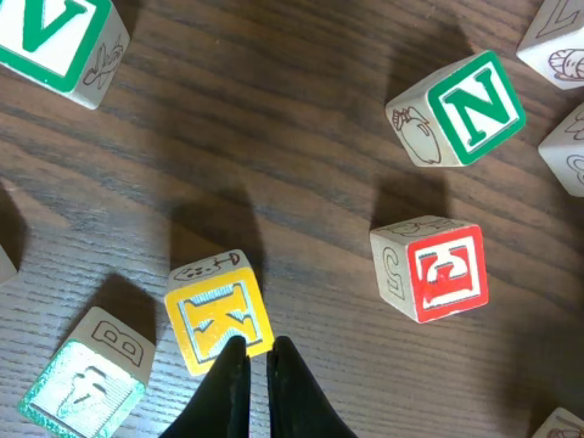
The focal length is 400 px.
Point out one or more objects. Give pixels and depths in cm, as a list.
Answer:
- green glittery cube [89,383]: 12.0 cm
- yellow-faced cube [217,318]: 12.6 cm
- red-faced cube [436,268]: 14.3 cm

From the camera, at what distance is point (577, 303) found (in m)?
0.197

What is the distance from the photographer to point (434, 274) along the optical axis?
0.143 metres

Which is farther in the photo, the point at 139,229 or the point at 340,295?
the point at 340,295

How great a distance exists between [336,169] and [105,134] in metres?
0.090

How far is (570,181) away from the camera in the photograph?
0.181 metres

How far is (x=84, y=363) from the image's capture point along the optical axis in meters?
0.119

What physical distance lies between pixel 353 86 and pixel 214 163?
0.206 feet

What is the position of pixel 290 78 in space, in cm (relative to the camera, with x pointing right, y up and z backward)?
(-0.1, 5.4, -15.3)

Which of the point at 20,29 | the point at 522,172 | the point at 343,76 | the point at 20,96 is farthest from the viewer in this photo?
the point at 522,172

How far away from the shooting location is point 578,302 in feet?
0.647

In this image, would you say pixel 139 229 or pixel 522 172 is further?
pixel 522 172

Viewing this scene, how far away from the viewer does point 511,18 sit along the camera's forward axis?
0.172m

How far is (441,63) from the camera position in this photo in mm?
167

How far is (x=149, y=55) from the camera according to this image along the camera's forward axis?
0.140 m

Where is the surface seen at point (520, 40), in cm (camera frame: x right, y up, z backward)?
(9.5, 7.5, -17.4)

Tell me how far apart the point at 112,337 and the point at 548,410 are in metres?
0.204

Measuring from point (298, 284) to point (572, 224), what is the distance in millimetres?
130
